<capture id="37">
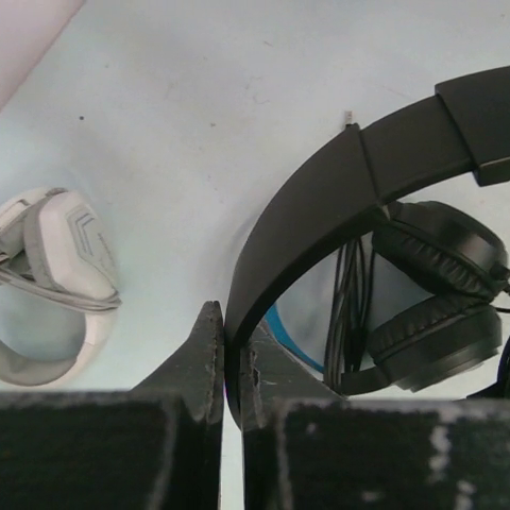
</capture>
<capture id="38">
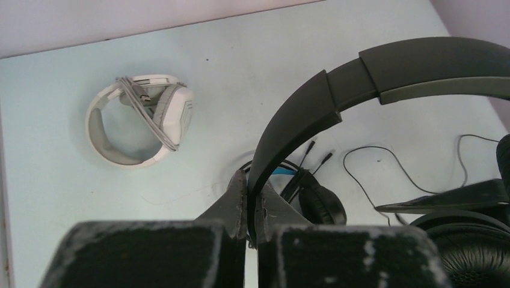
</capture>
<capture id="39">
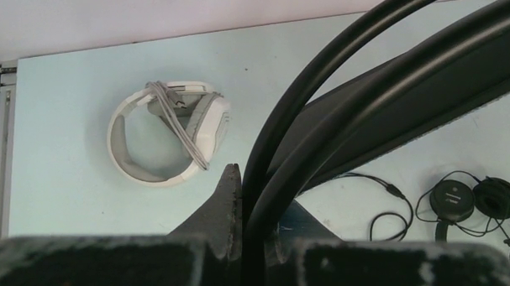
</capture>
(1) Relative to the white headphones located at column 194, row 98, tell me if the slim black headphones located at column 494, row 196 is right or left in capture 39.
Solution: Right.
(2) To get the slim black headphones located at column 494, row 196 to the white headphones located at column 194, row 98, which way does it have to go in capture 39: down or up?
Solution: Up.
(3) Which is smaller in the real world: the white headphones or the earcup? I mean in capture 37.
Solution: The earcup.
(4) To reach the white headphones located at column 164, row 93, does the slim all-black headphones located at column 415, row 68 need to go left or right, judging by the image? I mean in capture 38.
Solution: Left.
